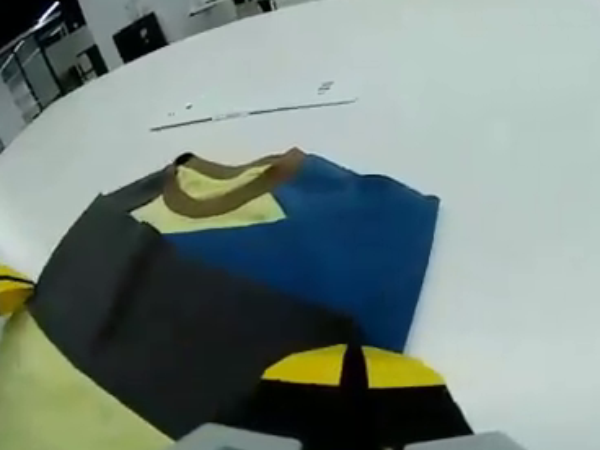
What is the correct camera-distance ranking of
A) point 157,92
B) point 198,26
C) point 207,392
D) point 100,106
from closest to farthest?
1. point 207,392
2. point 157,92
3. point 100,106
4. point 198,26

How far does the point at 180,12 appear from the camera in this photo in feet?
7.415

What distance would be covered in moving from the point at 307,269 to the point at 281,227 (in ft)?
0.131

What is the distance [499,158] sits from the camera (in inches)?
7.68

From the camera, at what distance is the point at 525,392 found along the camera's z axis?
10.4cm

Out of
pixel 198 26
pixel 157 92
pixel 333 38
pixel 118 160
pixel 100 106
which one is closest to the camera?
pixel 118 160

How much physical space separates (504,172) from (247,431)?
0.199 metres

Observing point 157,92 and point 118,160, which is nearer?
point 118,160

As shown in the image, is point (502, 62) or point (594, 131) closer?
point (594, 131)

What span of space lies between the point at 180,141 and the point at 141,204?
0.366 feet

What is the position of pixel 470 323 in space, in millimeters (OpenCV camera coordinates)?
(74, 46, 135)

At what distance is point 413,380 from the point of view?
0.087 meters

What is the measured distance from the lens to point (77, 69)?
4.261 meters

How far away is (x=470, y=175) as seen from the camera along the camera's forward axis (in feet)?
0.639

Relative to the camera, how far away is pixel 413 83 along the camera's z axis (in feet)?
0.977

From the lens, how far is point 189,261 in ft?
0.707

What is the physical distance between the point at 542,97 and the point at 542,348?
0.223m

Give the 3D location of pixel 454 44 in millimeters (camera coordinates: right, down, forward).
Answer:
(183, -217, 343)

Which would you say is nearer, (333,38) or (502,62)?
(502,62)

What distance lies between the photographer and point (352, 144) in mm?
257

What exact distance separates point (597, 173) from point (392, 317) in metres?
0.162

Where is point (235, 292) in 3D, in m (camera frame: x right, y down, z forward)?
(-0.036, 0.038, 0.186)

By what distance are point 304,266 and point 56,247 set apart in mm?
294
